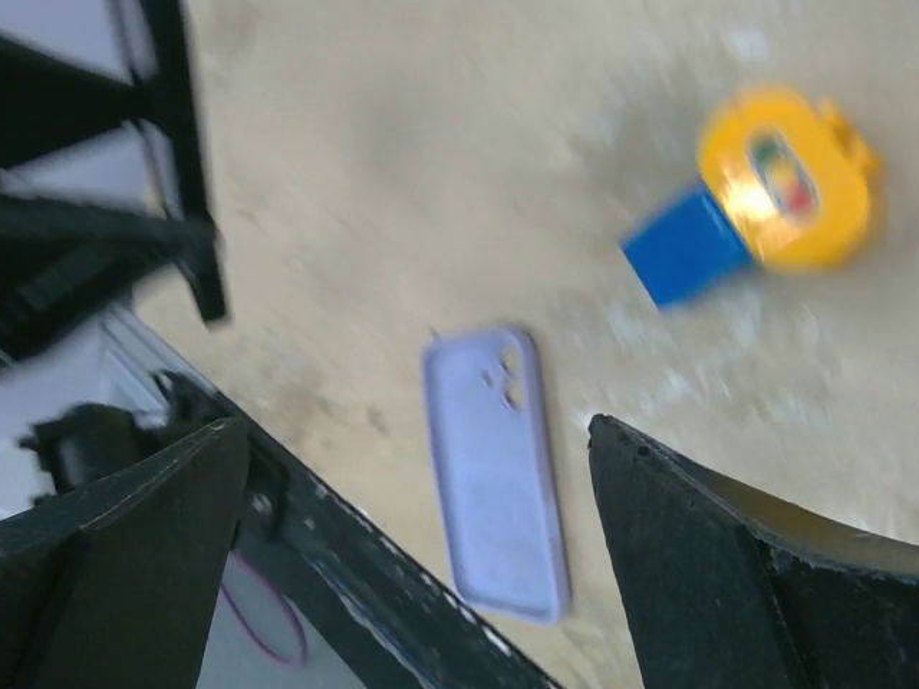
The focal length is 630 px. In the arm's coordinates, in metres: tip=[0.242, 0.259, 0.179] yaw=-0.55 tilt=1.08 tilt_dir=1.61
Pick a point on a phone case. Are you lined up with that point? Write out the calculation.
Phone case: pixel (481, 376)
Spot straight below the gripper: (693, 416)
Offset right in the image ≈ -0.113 m
Offset up in the image ≈ 0.015 m
Image right, in the arm's axes = (cos(yaw), sin(yaw)) = (cos(-0.55), sin(-0.55)) = (0.853, -0.523)
Image up, in the arm's axes = (-sin(yaw), cos(yaw)) = (0.523, 0.853)
Move = offset right · image right + offset up · image up = -0.113 · (0.853, -0.523) + 0.015 · (0.523, 0.853) = (-0.089, 0.072) m
Goal = tip + move = (0.242, 0.259) + (-0.089, 0.072) = (0.153, 0.331) m
Distance to move = √((-0.089)² + 0.072²) = 0.114 m
Lined up (within 0.02 m)? 0.114 ≥ 0.02, so no
